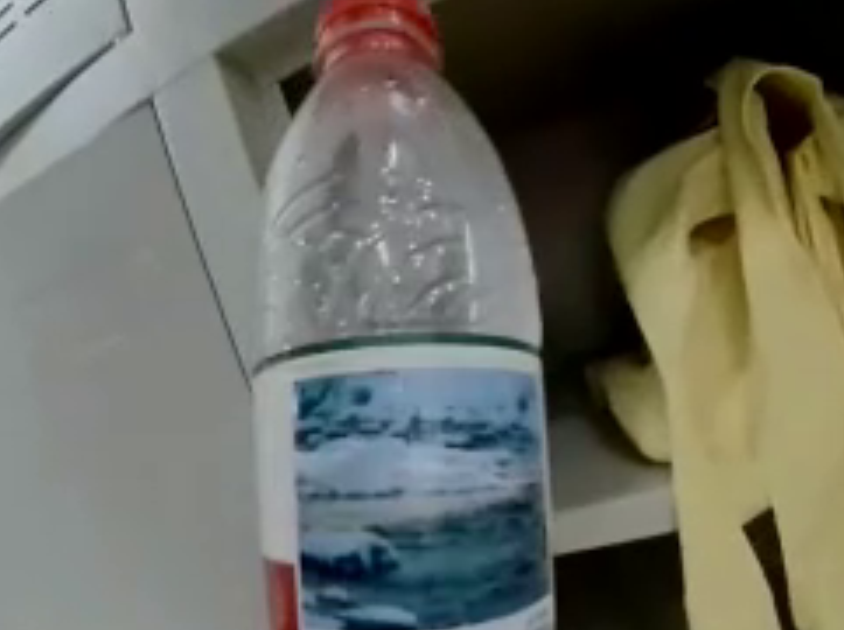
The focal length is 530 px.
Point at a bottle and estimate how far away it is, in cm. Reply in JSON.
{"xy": [400, 379], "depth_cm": 8.7}
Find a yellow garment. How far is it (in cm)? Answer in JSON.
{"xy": [828, 379], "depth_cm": 17.7}
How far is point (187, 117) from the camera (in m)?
0.165
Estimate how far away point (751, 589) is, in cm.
18.8
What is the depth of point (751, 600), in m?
0.189
